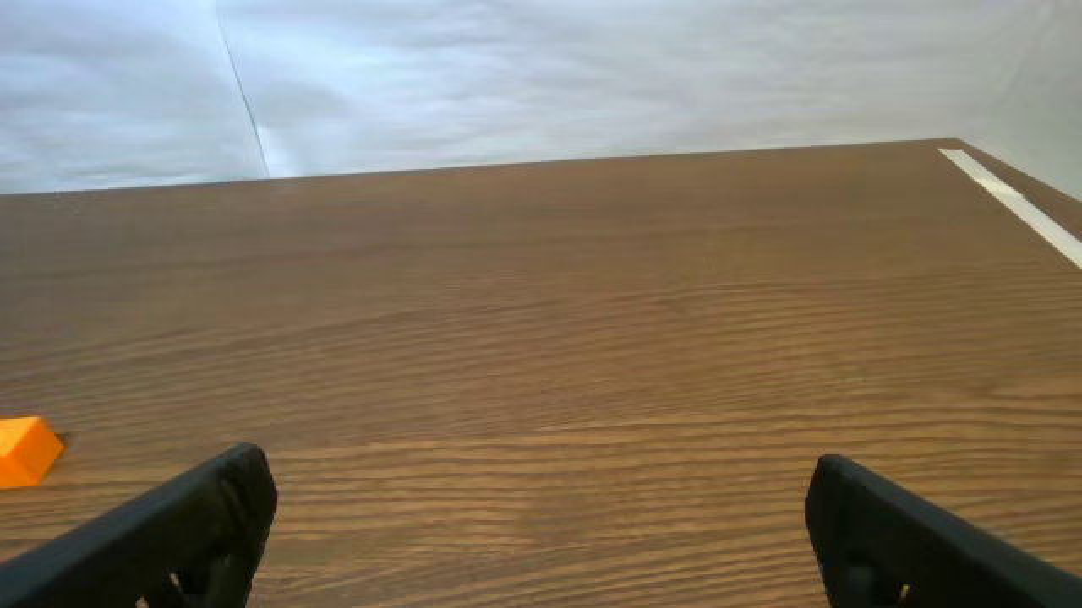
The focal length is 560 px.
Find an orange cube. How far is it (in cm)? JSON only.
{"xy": [31, 448], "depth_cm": 29.5}
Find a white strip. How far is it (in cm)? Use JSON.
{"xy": [1060, 238], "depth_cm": 47.6}
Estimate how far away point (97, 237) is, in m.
0.511
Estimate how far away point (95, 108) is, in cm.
54.8
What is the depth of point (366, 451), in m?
0.309
